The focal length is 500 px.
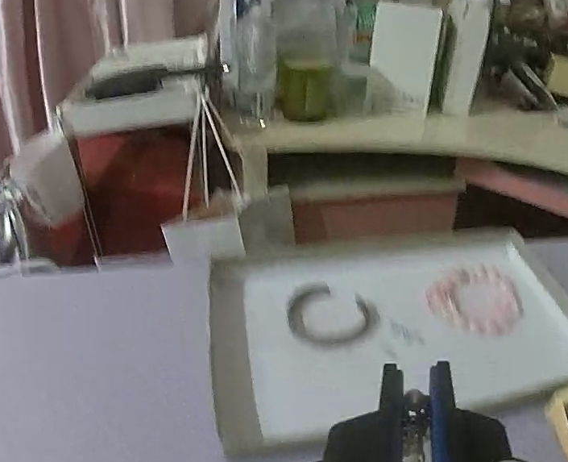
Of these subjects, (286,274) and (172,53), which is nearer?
(286,274)

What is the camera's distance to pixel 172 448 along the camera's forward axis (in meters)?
0.31

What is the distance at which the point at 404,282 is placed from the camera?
43.4cm

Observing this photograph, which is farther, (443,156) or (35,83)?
(35,83)

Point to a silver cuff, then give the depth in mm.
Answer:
(330, 313), 409 mm

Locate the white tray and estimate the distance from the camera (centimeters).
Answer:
(237, 368), 36.3 centimeters

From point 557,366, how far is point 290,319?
0.724 ft

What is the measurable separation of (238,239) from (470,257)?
335mm

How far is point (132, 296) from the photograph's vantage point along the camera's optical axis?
43.7 centimetres

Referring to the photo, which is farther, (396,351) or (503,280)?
(503,280)

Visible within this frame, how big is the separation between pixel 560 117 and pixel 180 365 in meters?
0.84

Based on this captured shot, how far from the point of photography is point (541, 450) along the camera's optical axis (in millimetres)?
281

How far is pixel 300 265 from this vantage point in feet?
1.47

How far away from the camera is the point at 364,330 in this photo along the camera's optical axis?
39.1 centimetres

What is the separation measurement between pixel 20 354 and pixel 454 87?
0.76 meters

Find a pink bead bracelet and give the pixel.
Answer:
[474, 297]

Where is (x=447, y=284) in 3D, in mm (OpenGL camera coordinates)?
(146, -48, -427)

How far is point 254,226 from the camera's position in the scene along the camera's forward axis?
0.73 metres

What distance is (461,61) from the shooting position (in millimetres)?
774

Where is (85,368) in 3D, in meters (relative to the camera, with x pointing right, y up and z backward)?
(-0.165, -0.104, -0.367)
